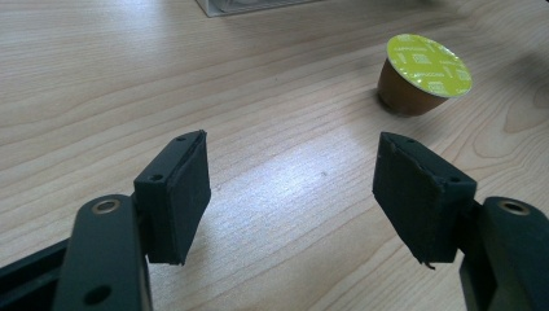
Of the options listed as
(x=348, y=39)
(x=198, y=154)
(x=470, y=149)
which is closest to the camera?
(x=198, y=154)

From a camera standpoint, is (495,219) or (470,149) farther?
(470,149)

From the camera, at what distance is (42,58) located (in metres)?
0.155

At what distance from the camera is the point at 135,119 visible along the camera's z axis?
5.76 inches

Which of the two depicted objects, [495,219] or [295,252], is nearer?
[495,219]

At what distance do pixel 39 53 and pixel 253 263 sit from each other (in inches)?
6.48

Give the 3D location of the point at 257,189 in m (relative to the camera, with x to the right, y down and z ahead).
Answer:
(-0.009, 0.017, 0.139)

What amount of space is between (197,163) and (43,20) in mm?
163

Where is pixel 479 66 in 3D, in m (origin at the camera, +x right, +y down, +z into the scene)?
(0.179, -0.078, 0.243)

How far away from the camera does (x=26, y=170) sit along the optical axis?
12.2cm

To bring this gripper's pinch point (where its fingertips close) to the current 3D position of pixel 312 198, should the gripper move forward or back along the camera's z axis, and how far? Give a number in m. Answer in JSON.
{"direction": "forward", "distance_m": 0.035}

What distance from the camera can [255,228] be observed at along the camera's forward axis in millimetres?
129

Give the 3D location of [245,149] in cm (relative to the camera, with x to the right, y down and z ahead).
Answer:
(-1.6, -0.3, 15.0)

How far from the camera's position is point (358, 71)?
0.205 meters

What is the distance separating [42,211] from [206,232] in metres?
0.067

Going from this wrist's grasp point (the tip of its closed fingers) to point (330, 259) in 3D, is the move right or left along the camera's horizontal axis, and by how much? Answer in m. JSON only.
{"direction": "right", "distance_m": 0.021}

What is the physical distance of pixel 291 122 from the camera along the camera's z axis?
0.167 meters

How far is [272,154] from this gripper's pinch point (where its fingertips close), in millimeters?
45

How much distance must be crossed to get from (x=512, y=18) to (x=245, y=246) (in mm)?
386

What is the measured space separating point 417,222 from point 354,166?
7.8 cm

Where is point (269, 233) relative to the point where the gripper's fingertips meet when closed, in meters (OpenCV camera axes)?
(-0.007, 0.040, 0.021)

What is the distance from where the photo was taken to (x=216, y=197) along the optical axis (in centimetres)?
13.3

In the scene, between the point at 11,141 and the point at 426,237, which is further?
the point at 11,141

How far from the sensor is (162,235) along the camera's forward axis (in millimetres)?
74

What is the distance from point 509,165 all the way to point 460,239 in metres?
0.155

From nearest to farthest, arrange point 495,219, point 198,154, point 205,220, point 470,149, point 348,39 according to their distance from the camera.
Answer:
point 495,219
point 198,154
point 205,220
point 470,149
point 348,39

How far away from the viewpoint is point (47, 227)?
0.112 m
